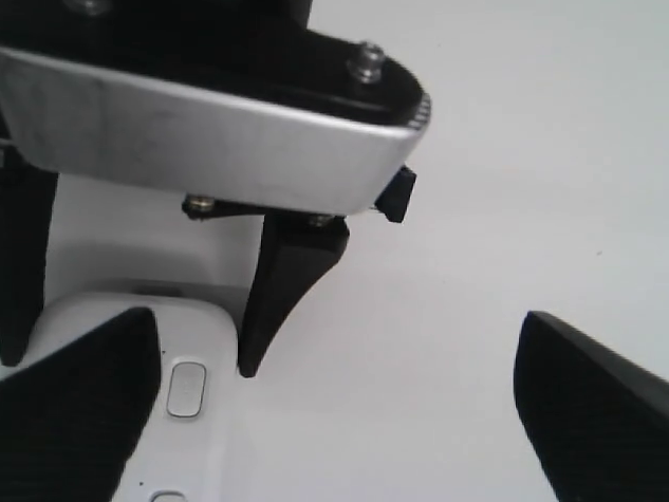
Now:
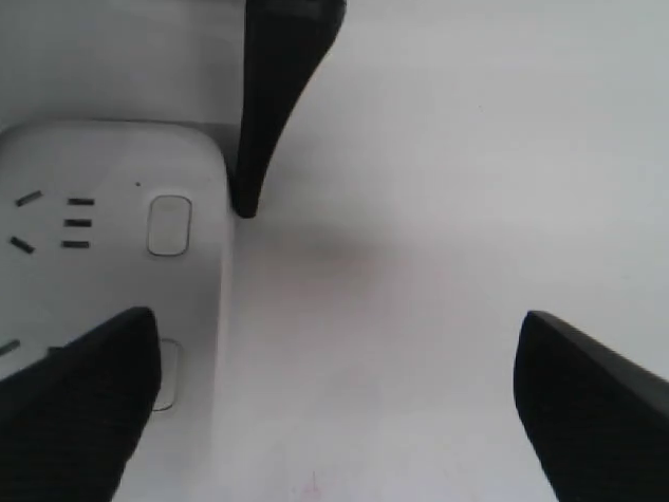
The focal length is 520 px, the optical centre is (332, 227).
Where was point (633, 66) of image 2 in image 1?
[559, 256]
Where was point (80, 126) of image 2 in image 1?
[120, 299]
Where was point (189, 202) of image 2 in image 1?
[204, 368]
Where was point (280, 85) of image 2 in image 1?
[290, 285]
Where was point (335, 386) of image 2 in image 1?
out of view
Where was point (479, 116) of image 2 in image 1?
[439, 292]
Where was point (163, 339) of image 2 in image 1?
[174, 493]
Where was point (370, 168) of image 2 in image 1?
[350, 332]
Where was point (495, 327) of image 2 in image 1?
[448, 479]
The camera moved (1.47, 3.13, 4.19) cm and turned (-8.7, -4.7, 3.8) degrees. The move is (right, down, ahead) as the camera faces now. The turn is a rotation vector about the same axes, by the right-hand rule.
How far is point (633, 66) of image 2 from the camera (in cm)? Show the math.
Match in image 1: (559, 256)
Lens distortion: small
Corrected for the turn = (559, 256) rotated by (8.7, 4.7, -3.8) degrees = (612, 159)
Shift in y = 159 − 66 = 93 px
Pixels from centre = 159 − 227 = -68 px
Depth = (focal length × move down − pixels from centre × move ahead) ÷ shift = (520 × 3.13 − (-68) × 4.19) ÷ 93 = (1627.6 − (-284.92)) ÷ 93 = 1912.52 ÷ 93 = 20.6 cm
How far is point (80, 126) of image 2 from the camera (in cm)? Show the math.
Match in image 1: (120, 299)
Lens distortion: small
Corrected for the turn = (120, 299) rotated by (8.7, 4.7, -3.8) degrees = (173, 231)
Shift in y = 231 − 126 = 105 px
Pixels from centre = 231 − 227 = 4 px
Depth = (focal length × move down − pixels from centre × move ahead) ÷ shift = (520 × 3.13 − 4 × 4.19) ÷ 105 = (1627.6 − 16.76) ÷ 105 = 1610.84 ÷ 105 = 15.3 cm
